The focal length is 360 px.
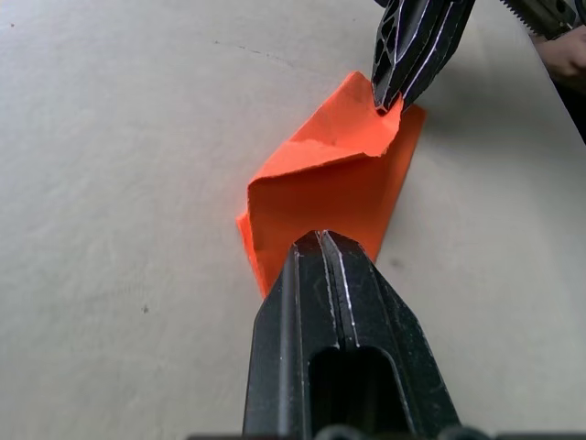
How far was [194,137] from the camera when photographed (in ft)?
0.40

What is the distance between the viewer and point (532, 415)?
9.7 cm

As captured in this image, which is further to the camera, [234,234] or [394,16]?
[394,16]

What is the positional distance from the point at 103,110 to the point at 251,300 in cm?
8.1

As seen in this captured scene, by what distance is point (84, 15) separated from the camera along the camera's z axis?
0.469 feet

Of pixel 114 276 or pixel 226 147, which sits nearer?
pixel 114 276

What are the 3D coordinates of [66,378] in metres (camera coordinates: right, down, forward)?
(-0.048, 0.034, 0.076)

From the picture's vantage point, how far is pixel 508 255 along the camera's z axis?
5.10 inches

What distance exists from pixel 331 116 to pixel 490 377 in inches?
4.17

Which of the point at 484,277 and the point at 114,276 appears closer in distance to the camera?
the point at 114,276

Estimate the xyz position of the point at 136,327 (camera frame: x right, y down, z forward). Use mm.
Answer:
(-37, 26, 85)

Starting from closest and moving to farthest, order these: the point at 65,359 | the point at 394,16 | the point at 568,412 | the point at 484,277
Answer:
the point at 65,359 → the point at 568,412 → the point at 484,277 → the point at 394,16

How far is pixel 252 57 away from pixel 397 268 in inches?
4.33

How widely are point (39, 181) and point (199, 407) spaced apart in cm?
7.5

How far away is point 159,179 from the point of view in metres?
0.11

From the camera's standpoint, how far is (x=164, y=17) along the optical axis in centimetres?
15.6

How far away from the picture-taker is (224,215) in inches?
4.24

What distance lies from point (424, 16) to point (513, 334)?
12.5 centimetres

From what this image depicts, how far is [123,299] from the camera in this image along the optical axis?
87 mm

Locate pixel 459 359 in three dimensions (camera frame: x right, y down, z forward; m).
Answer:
(0.047, 0.040, 0.101)

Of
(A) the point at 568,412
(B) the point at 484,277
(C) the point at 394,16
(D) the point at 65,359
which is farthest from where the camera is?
(C) the point at 394,16

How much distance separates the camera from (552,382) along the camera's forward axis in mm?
104

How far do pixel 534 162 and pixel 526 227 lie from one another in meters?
0.05
